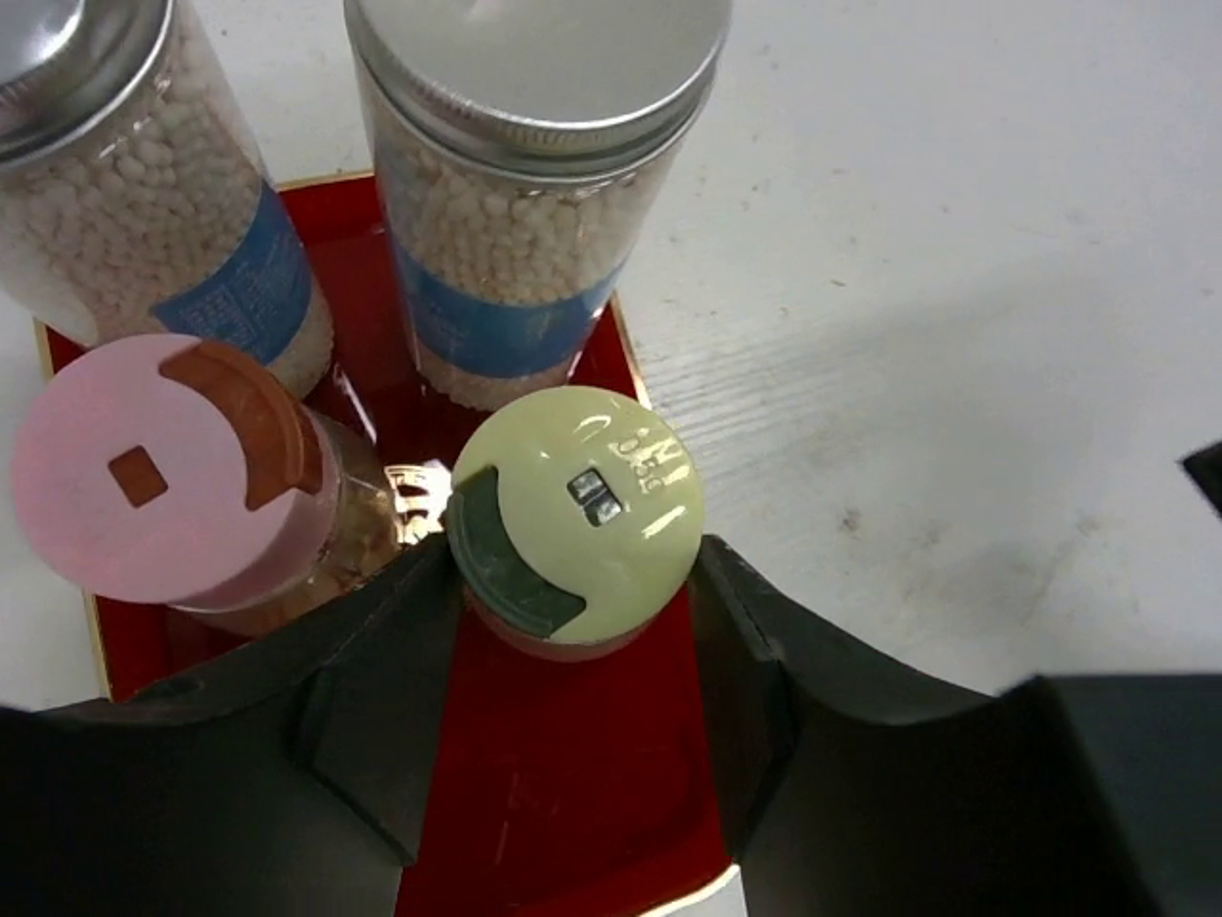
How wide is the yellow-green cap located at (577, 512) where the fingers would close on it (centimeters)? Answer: Probably around 4.6cm.
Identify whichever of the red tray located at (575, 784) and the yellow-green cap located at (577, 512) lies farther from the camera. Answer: The red tray is more distant.
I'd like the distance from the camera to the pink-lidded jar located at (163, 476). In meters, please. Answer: Estimated at 0.124m.
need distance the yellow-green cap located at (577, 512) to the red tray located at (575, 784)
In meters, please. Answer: Around 0.132m, point to point.
